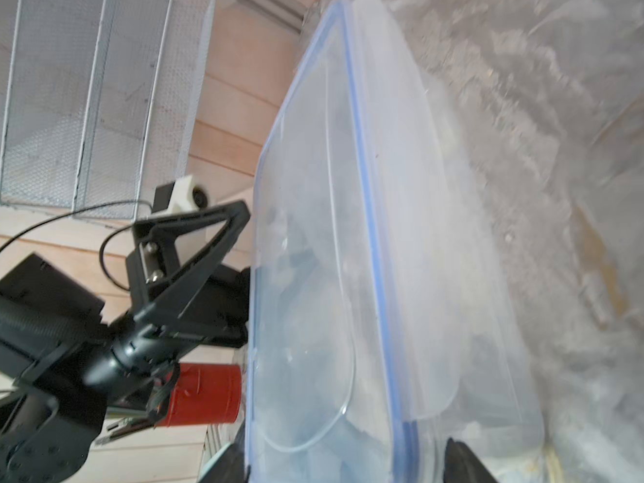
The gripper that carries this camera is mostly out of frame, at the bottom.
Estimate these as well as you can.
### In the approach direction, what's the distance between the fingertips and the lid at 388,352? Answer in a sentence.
The remaining forward travel before the fingers are even with the lid at 388,352 is 0.005 metres.

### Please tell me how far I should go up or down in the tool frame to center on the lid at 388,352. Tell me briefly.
Go 0.033 metres up.

